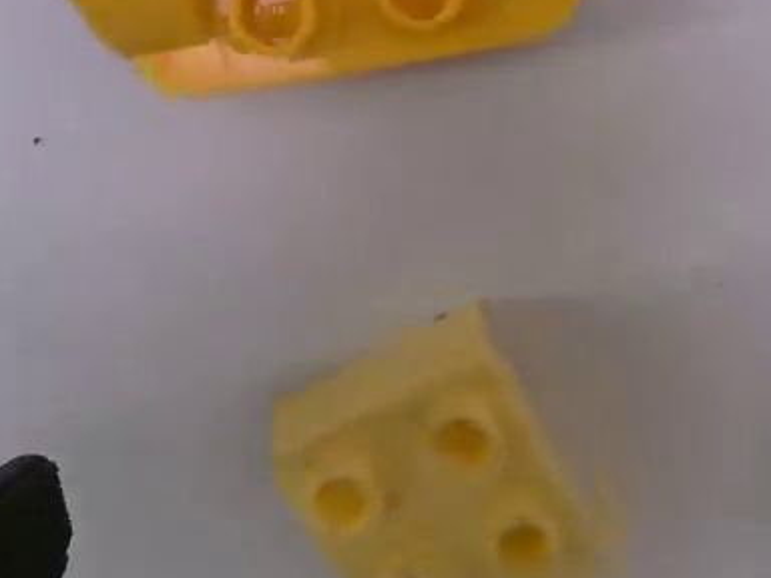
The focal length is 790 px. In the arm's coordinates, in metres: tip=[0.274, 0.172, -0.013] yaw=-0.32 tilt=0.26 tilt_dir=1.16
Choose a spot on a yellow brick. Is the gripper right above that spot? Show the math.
Yellow brick: pixel (422, 478)
Where the gripper would land: (440, 476)
Error right in the picture: about -0.002 m
Error up in the picture: about 0.000 m
Picture right, in the arm's axes = (cos(yaw), sin(yaw)) = (cos(-0.32), sin(-0.32)) = (0.949, -0.315)
Picture up, in the arm's axes = (-sin(yaw), cos(yaw)) = (0.315, 0.949)
Move = error right * picture right + error up * picture up = -0.002 * (0.949, -0.315) + 0.000 * (0.315, 0.949) = (-0.002, 0.001) m
New position = tip + move = (0.274, 0.172) + (-0.002, 0.001) = (0.272, 0.173) m
Length of the move = sqrt((-0.002)^2 + 0.001^2) = 0.002 m
Lined up (within 0.02 m)? 0.002 < 0.02, so yes
